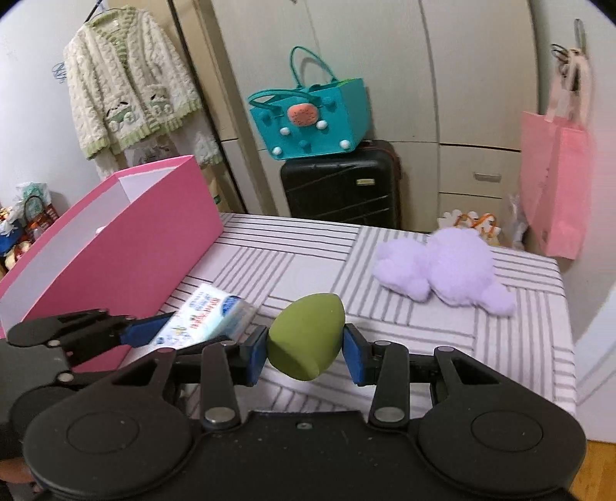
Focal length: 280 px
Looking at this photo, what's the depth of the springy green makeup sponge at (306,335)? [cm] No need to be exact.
Around 13 cm
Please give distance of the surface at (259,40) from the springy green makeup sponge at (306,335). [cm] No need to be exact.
Around 103 cm
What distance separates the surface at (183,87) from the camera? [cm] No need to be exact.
Around 95 cm
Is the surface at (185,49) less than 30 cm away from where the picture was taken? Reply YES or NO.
NO
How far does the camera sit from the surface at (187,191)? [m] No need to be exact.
Around 0.29 m
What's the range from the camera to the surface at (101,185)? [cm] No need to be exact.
Around 35 cm
